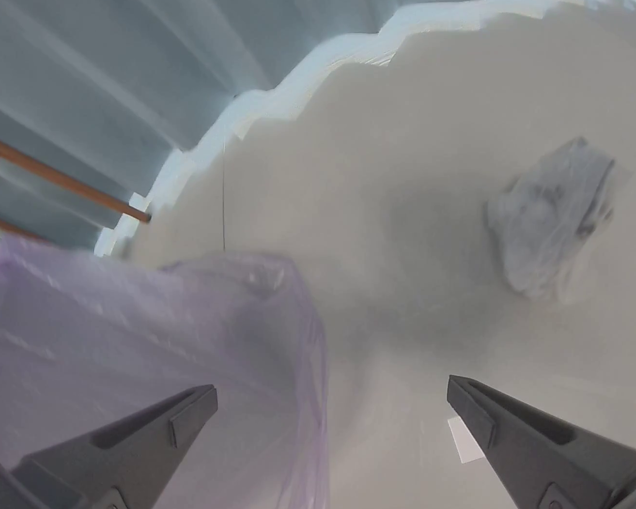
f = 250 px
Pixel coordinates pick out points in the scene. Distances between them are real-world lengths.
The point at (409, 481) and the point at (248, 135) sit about 0.572 m from each other.
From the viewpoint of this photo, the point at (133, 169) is 0.494 m away.
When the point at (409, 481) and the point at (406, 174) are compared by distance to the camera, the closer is the point at (409, 481).
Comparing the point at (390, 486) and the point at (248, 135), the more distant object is the point at (248, 135).
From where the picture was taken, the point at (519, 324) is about 0.162 m away.
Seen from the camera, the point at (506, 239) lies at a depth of 0.167 m.
